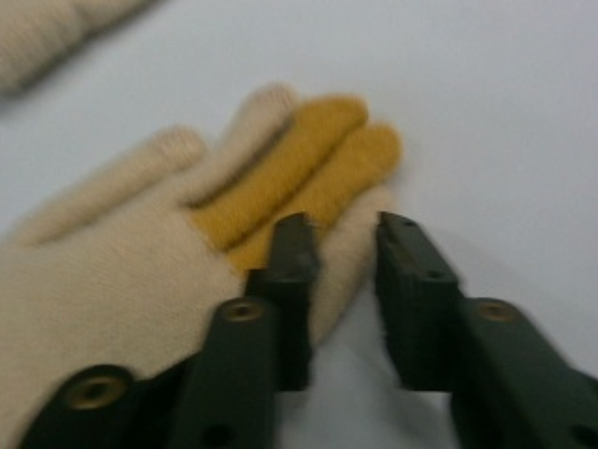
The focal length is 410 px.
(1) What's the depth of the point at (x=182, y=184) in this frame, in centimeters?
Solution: 10.8 centimeters
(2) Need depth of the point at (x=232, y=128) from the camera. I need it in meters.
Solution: 0.122 meters
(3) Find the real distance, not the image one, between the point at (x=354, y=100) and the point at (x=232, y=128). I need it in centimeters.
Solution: 3.7 centimeters
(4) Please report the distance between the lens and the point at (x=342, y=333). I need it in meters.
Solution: 0.104 meters
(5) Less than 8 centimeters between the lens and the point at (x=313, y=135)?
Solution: no
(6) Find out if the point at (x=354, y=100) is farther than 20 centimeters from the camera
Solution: no
